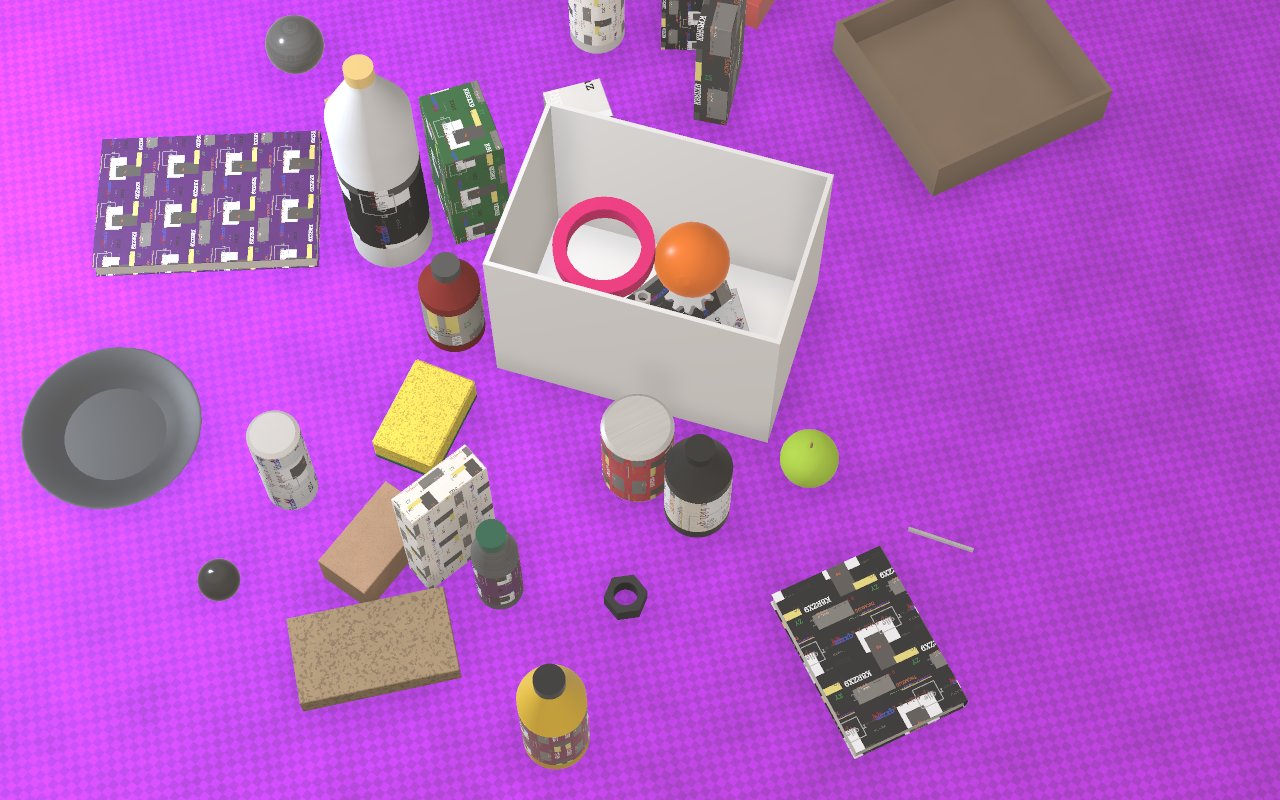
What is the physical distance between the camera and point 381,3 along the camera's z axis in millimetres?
2403

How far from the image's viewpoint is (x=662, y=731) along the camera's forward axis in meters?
2.011

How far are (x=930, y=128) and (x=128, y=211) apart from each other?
90.0 cm

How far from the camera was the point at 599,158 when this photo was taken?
7.002 ft

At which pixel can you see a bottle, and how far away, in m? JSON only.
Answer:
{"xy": [496, 565], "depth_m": 1.970}

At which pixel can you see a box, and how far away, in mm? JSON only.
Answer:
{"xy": [373, 648], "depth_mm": 2023}

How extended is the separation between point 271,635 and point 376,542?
14.2 cm

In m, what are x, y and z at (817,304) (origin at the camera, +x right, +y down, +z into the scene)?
(0.193, -0.104, 2.223)

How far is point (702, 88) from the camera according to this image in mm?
2271

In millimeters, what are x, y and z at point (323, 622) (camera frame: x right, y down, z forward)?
(-314, 221, 2035)

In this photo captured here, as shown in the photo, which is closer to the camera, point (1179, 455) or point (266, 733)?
point (266, 733)

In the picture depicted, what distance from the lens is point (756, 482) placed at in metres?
2.129

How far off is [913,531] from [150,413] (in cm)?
80.8

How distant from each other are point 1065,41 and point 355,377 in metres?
0.884

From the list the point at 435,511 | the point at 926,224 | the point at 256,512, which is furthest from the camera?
the point at 926,224

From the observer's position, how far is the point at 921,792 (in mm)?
1983

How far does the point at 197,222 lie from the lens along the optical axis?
2.248m

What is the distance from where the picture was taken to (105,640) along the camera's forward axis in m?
2.054

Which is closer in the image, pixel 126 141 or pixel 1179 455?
pixel 1179 455
